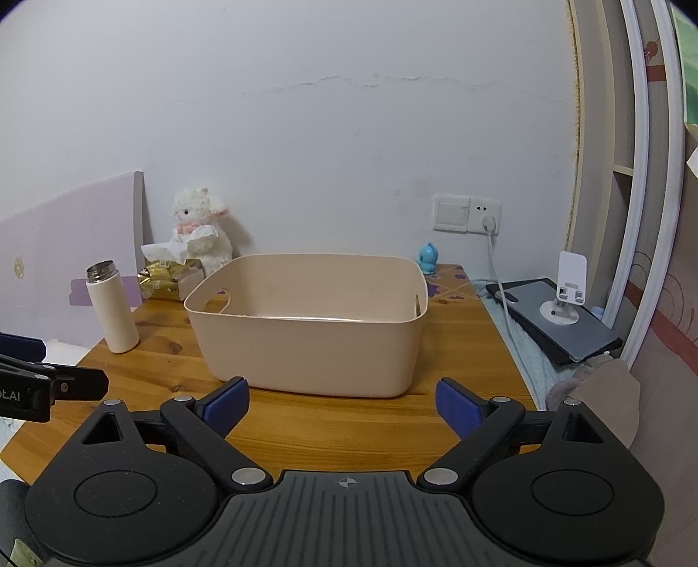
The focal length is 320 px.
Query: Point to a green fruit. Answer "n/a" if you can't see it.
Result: n/a
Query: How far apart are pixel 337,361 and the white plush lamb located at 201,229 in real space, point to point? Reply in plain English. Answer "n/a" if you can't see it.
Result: Close to 52.5 cm.
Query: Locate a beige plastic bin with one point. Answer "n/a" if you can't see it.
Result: 305,343
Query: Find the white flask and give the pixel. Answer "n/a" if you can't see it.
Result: 112,308
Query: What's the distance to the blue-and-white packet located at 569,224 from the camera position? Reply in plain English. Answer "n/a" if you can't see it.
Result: n/a
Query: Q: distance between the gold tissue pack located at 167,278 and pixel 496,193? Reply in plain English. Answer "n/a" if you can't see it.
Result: Somewhere around 79.2 cm.
